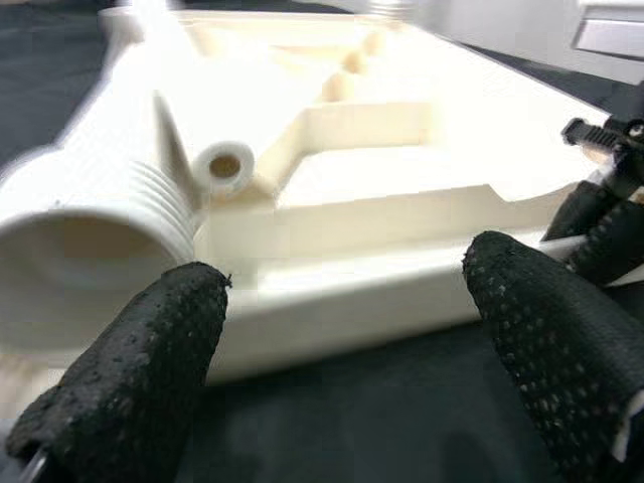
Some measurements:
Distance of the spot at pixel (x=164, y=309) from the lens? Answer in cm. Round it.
7cm
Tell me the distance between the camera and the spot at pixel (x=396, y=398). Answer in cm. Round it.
15cm
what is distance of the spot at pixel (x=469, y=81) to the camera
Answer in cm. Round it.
31cm
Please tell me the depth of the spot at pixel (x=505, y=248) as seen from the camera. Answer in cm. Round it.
9cm
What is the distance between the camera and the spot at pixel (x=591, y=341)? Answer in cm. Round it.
6cm
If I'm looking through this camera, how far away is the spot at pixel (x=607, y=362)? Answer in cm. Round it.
6cm
